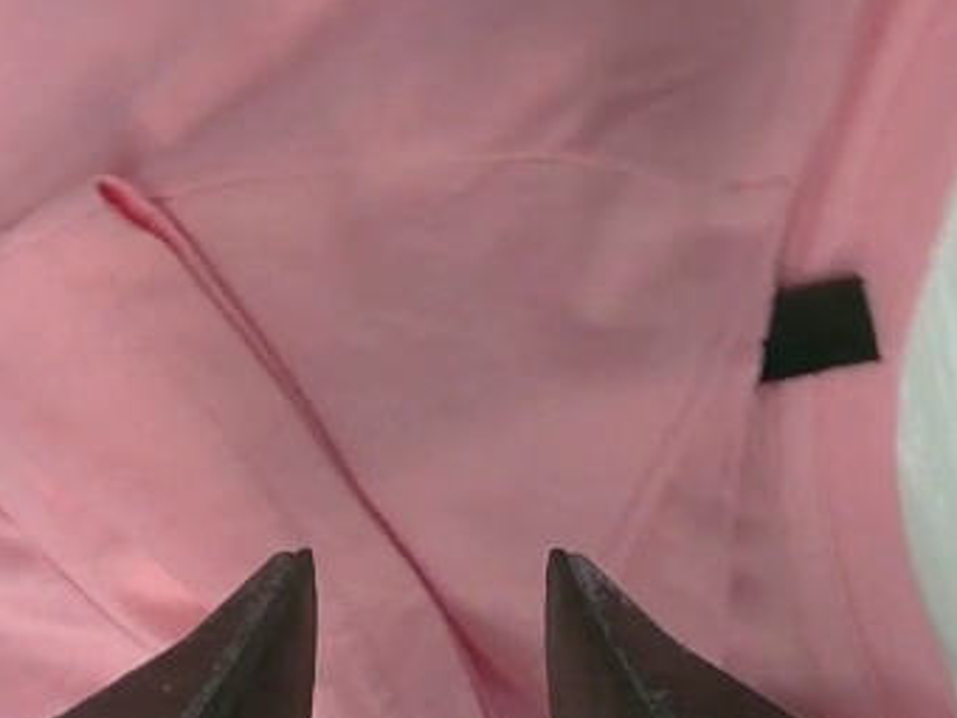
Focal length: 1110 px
<question>With respect to the small black tag @ 823,325, does a leftward slide of the gripper in the camera image move it toward it or away from it?</question>
<answer>Away from it.</answer>
<question>If I tell the robot to shift its gripper rightward in the camera frame, will that help it reach the small black tag @ 823,325?</question>
<answer>Yes.</answer>
